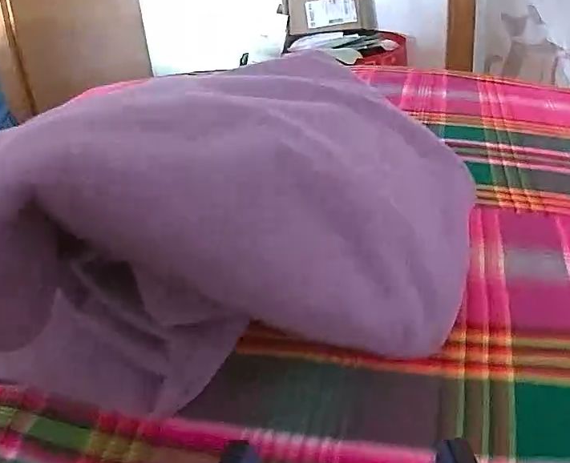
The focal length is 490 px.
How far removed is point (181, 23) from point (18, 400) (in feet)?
4.826

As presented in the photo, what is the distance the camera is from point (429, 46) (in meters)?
1.268

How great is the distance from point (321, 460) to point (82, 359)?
0.105 meters

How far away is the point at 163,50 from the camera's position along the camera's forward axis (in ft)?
4.990

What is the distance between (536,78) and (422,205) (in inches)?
61.20

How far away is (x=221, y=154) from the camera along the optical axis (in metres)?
0.143

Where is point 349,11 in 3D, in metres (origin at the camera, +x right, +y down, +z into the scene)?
(0.148, -0.575, 1.175)

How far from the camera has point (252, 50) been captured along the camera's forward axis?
142.6cm

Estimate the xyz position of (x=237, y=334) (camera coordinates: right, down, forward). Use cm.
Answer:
(-2.0, 4.1, 19.7)

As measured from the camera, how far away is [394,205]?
173mm

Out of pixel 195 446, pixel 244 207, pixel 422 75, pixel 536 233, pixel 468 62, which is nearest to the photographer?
pixel 244 207

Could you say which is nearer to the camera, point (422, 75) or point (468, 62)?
point (422, 75)

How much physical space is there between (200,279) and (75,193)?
1.80 inches

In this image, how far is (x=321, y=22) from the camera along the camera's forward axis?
47.06 inches

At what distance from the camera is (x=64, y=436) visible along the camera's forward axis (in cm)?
17.7

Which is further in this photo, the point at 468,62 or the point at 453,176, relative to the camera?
the point at 468,62

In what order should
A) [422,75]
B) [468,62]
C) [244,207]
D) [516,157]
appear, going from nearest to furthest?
[244,207] < [516,157] < [422,75] < [468,62]

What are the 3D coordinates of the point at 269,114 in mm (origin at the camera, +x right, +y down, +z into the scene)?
(-6, -40, 167)

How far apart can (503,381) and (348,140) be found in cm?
11.1

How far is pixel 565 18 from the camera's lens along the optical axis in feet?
4.243

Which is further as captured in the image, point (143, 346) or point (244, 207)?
point (143, 346)

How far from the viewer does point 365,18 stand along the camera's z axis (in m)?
1.201
